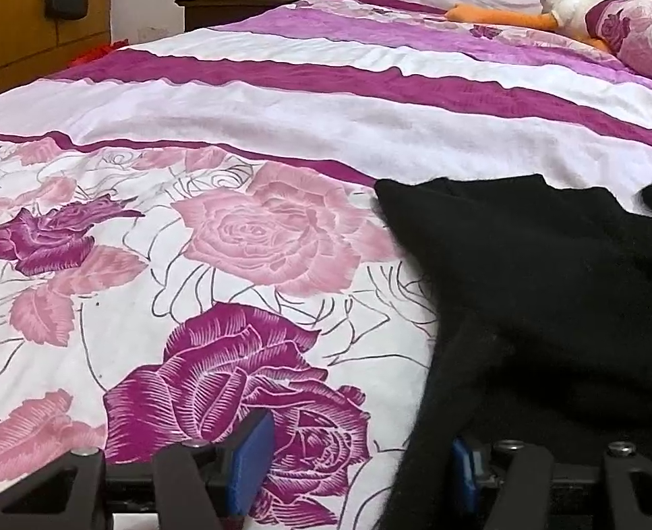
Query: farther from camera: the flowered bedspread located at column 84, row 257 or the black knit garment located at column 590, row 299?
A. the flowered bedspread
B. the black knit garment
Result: A
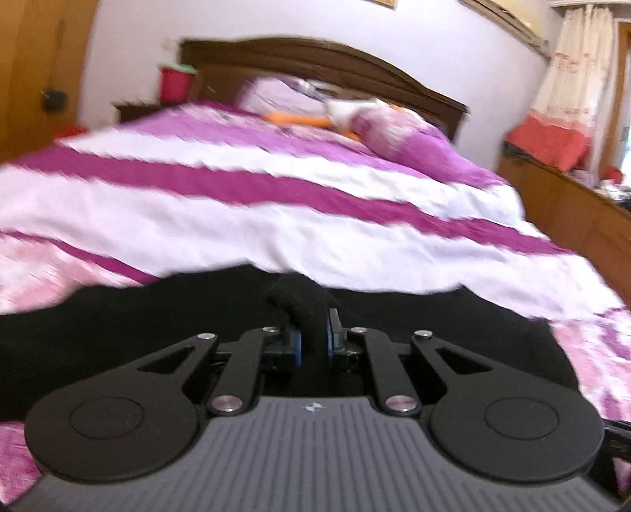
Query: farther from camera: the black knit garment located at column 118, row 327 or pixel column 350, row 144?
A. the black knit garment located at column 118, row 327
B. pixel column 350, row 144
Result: B
